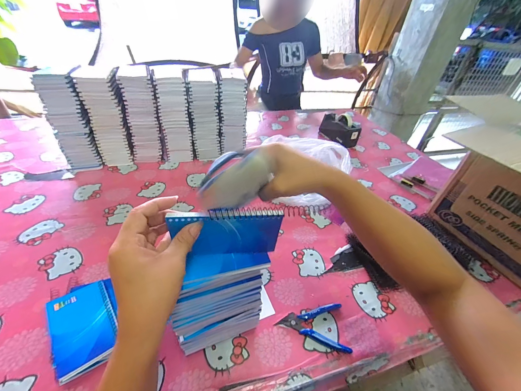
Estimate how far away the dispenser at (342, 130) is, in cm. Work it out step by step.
Edges: (322, 119), (359, 136)
Physical size ≈ 19.3 cm
Apparent size = √((359 − 322)² + (136 − 119)²) = 41 px
Focal length ≈ 230 px
Depth = focal length × physical size ÷ apparent size = 230 × 19.3 ÷ 41 = 108.3 cm
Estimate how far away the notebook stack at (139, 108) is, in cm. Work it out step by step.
Edges: (131, 65), (152, 162)
Physical size ≈ 33.8 cm
Apparent size = √((152 − 131)² + (162 − 65)²) = 99 px
Depth = focal length × physical size ÷ apparent size = 230 × 33.8 ÷ 99 = 78.5 cm
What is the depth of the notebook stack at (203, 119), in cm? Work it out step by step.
Edges: (199, 68), (211, 160)
Physical size ≈ 33.3 cm
Apparent size = √((211 − 199)² + (160 − 68)²) = 93 px
Depth = focal length × physical size ÷ apparent size = 230 × 33.3 ÷ 93 = 82.4 cm
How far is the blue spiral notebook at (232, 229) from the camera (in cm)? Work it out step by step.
Edges: (167, 227), (281, 224)
Physical size ≈ 14.0 cm
Apparent size = √((281 − 167)² + (227 − 224)²) = 114 px
Depth = focal length × physical size ÷ apparent size = 230 × 14.0 ÷ 114 = 28.2 cm
